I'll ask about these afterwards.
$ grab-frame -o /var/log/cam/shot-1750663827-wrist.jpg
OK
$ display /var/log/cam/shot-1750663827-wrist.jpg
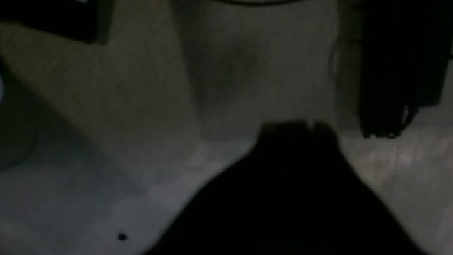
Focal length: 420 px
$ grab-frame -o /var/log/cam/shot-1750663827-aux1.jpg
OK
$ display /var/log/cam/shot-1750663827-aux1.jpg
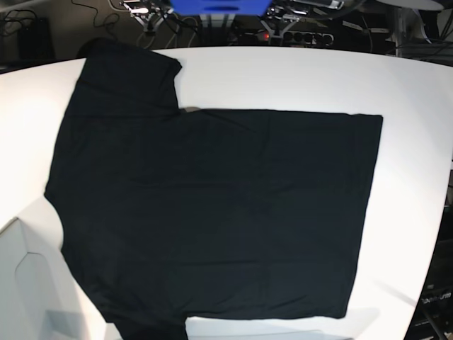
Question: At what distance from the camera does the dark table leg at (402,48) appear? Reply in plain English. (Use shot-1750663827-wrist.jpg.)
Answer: From the look of it, the dark table leg at (402,48) is 22.8 inches from the camera.

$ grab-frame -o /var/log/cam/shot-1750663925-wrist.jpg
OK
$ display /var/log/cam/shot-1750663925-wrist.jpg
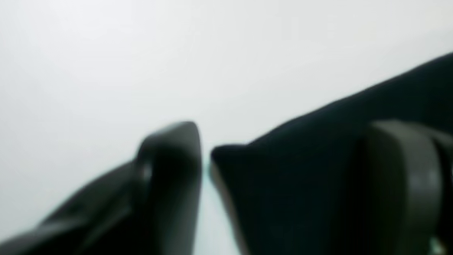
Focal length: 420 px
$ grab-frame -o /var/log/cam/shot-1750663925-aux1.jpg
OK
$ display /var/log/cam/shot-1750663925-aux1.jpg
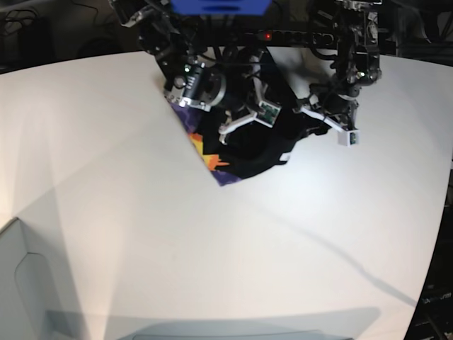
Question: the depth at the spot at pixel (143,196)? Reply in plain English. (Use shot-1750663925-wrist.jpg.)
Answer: The z-distance from the camera to the spot at pixel (143,196) is 3.2 inches.

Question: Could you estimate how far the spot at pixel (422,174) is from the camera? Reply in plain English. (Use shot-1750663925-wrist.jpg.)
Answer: Measured from the camera, the spot at pixel (422,174) is 3.0 inches away.

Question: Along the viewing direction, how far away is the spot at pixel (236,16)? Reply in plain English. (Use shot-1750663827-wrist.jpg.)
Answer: The camera sees the spot at pixel (236,16) at a depth of 25.4 inches.

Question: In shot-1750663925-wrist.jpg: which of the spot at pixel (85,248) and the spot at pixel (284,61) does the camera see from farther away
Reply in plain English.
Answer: Ranking the spot at pixel (85,248) and the spot at pixel (284,61) by depth, the farther comes out as the spot at pixel (284,61).

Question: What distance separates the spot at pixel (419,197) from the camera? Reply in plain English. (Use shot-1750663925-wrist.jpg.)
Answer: The distance between the lens and the spot at pixel (419,197) is 2.9 inches.

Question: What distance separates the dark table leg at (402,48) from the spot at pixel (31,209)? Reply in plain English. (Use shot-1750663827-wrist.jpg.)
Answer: The estimated distance from the spot at pixel (31,209) to the dark table leg at (402,48) is 33.4 inches.

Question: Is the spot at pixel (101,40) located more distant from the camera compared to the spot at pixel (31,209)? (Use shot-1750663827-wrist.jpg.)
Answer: No

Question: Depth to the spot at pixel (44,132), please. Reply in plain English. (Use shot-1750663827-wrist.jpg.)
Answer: From where the picture was taken, the spot at pixel (44,132) is about 33.1 inches away.

